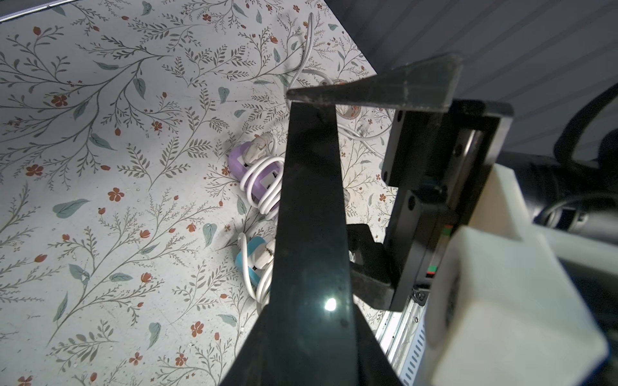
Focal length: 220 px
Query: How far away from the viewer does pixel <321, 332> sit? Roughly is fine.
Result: 7 centimetres.
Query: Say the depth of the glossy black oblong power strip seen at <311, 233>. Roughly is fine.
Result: 9 centimetres.
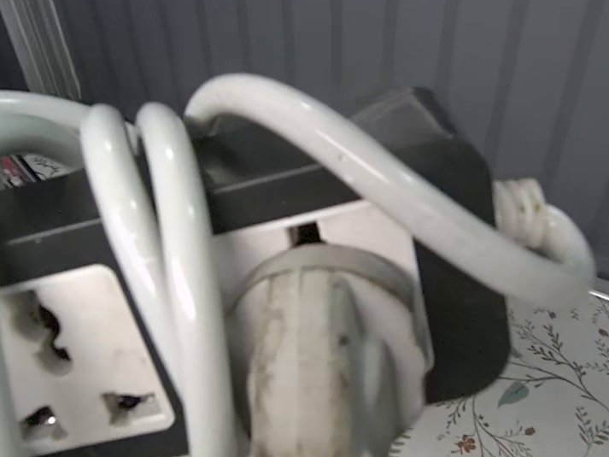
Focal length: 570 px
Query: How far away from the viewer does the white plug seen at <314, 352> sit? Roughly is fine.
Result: 8 centimetres.
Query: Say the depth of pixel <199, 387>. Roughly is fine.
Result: 8 centimetres.
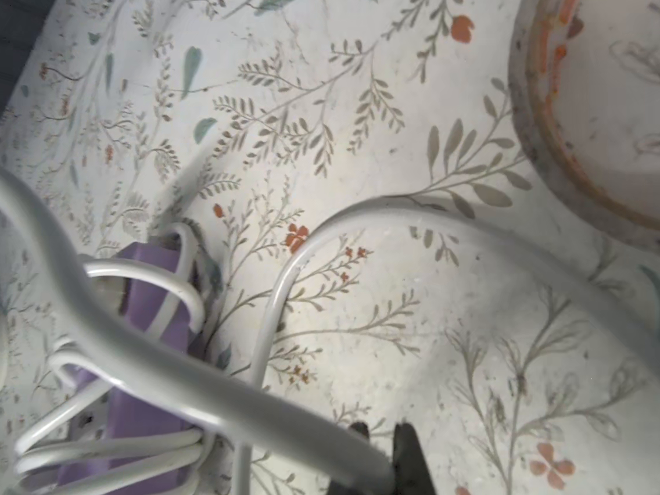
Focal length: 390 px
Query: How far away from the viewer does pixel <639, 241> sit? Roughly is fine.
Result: 8 centimetres.
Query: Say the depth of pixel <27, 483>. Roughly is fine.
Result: 18 centimetres.
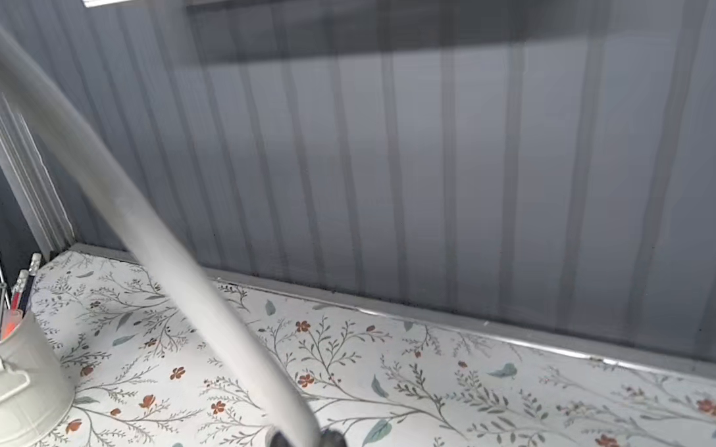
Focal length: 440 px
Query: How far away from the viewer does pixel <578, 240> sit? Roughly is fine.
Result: 44 centimetres.
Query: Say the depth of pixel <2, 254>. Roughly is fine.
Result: 70 centimetres.
